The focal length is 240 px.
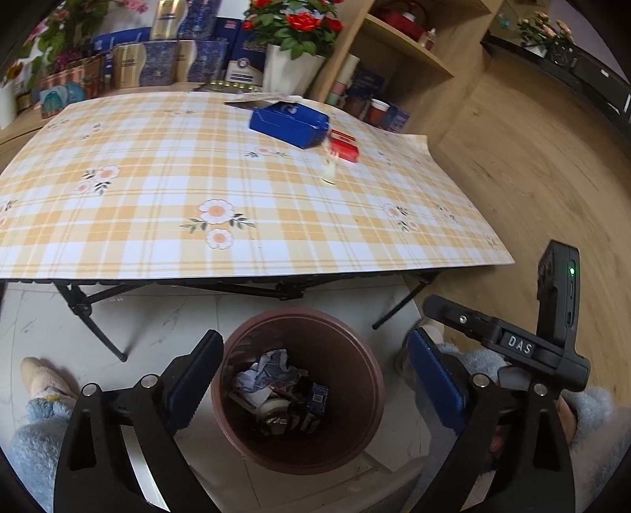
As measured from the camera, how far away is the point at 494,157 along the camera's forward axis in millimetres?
605

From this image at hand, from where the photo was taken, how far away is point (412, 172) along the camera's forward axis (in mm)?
551

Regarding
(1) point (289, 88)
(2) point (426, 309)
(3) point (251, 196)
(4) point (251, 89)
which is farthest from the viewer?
(4) point (251, 89)

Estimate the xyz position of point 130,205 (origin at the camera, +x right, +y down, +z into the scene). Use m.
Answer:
(-0.195, -0.061, 0.199)

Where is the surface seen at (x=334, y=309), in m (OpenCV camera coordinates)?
(0.070, 0.161, 0.827)

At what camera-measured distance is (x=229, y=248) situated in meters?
0.217

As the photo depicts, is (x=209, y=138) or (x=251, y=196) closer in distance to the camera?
(x=251, y=196)

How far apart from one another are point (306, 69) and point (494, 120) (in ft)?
2.189

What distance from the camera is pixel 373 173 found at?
44.1 centimetres

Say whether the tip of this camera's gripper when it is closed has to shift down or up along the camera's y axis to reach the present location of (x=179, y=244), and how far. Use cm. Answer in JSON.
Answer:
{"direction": "up", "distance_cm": 5.2}

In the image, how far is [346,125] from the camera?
1.956ft

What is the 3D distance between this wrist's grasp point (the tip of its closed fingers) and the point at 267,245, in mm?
126

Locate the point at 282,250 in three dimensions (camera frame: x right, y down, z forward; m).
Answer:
(-0.031, -0.012, 0.239)

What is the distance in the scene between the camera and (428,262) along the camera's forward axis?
1.067 feet

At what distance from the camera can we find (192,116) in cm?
35.7

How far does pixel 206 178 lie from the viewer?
264 mm

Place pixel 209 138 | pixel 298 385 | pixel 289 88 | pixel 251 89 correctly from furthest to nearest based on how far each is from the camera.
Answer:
pixel 251 89 → pixel 289 88 → pixel 298 385 → pixel 209 138

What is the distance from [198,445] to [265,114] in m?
0.745

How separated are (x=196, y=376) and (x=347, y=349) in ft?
1.168

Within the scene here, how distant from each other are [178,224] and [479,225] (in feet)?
2.196

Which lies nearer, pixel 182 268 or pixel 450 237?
pixel 182 268

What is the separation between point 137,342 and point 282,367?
1.401ft

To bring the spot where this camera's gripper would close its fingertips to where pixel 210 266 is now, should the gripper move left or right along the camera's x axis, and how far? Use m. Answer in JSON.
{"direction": "left", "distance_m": 0.089}

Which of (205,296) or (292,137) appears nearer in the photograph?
(292,137)

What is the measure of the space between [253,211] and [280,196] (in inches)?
1.91

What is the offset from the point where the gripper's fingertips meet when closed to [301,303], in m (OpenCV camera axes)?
(-0.042, 0.100, 0.665)

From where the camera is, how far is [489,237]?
525 mm
